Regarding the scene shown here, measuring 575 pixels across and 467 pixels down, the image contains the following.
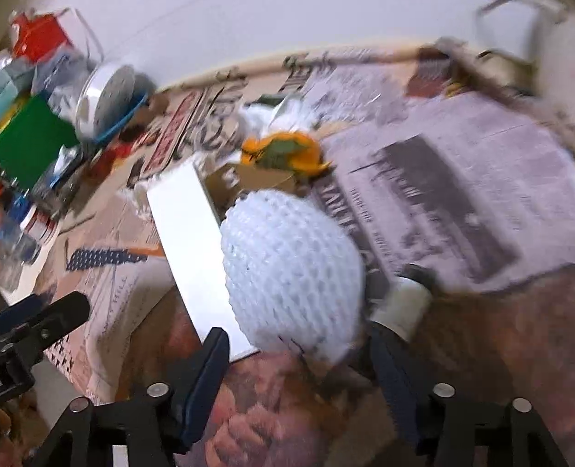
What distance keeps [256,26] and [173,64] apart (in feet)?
0.70

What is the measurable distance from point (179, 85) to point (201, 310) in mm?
566

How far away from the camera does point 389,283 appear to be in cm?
19.6

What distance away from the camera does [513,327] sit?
14.3cm

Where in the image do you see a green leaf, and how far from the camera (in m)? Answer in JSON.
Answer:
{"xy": [287, 151], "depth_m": 0.251}

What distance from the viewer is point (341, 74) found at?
41.8cm

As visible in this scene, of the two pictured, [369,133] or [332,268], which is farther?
[369,133]

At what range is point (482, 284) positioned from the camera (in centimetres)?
17.0

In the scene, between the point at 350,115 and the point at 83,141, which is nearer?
the point at 350,115

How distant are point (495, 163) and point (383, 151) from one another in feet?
0.40

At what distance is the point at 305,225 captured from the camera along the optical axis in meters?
0.17

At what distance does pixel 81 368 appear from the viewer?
24.6cm

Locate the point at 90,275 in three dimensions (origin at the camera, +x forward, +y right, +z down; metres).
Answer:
(0.333, -0.284, 0.051)

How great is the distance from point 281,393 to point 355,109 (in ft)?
1.10

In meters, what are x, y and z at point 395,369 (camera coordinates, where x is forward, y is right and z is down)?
(0.082, 0.036, 0.045)

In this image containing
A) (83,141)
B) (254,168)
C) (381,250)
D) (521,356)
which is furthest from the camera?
(83,141)

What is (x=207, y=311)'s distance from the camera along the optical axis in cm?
19.0

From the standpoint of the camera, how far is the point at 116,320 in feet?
0.87
